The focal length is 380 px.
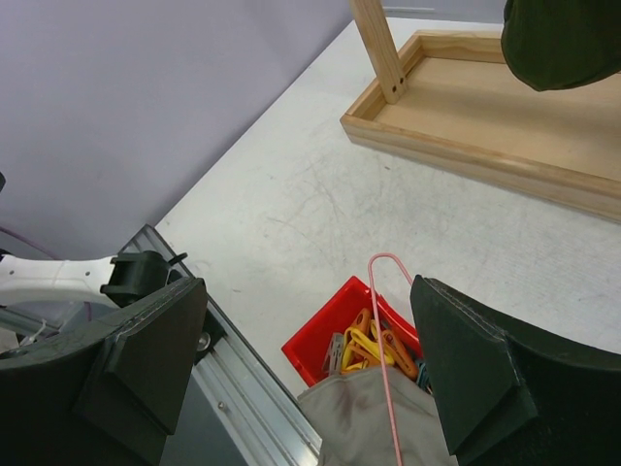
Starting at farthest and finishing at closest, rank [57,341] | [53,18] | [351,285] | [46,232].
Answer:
[46,232], [53,18], [351,285], [57,341]

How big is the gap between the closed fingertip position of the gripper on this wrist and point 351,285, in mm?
291

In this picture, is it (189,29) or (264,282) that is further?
(189,29)

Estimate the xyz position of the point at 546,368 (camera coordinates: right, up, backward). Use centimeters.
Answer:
(3.9, -2.2, -6.2)

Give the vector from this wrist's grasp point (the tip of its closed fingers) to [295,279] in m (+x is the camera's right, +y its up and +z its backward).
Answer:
(-0.017, -0.052, -0.427)

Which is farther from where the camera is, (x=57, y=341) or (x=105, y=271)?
(x=105, y=271)

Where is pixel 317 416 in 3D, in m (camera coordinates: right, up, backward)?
(0.009, -0.174, -0.359)

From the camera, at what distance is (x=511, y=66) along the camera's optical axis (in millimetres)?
344

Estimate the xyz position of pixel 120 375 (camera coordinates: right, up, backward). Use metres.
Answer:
(-0.043, -0.032, -0.086)

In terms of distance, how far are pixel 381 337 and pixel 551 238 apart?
0.766ft

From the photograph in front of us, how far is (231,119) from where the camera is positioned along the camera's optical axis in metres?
0.84

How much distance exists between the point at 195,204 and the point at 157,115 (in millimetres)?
190

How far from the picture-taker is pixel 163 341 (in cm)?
11.0

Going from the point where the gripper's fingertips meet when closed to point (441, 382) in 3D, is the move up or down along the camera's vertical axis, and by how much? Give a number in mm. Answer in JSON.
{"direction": "down", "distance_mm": 26}

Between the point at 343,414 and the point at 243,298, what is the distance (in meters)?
0.29

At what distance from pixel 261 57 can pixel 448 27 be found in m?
0.39

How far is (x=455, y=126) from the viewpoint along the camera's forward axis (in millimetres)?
586

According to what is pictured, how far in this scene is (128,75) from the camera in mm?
683

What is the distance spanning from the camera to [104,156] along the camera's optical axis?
2.358 feet

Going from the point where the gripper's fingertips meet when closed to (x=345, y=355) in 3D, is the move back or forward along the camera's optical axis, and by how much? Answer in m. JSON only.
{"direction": "forward", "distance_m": 0.299}

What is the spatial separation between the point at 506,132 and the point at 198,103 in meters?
0.58

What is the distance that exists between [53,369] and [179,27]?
777mm

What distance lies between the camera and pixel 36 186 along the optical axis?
67.0cm

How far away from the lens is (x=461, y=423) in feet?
0.33

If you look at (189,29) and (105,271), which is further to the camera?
(189,29)

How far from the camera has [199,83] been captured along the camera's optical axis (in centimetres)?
76.7

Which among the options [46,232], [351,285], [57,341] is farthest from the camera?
[46,232]
